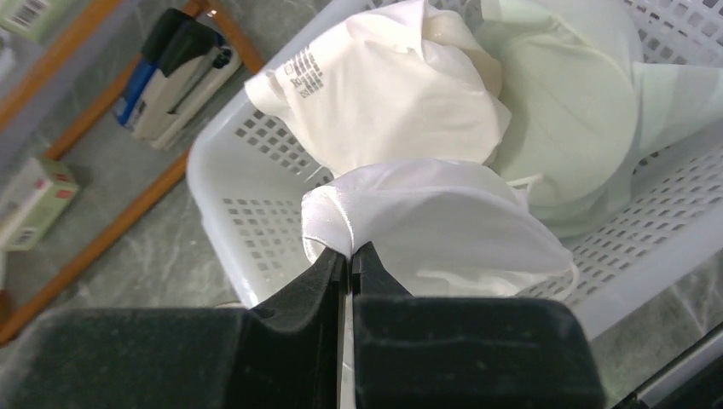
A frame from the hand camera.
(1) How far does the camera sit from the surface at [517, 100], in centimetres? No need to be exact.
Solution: 25
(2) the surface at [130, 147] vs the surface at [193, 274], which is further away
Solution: surface at [130, 147]
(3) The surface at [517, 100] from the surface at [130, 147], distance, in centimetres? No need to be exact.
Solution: 46
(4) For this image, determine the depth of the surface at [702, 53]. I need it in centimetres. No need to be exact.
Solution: 23
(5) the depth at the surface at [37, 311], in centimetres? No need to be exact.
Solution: 46
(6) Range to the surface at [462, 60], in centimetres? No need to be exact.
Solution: 22
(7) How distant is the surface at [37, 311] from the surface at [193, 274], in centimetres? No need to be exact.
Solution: 24
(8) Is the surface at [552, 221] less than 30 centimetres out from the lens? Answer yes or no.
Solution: Yes
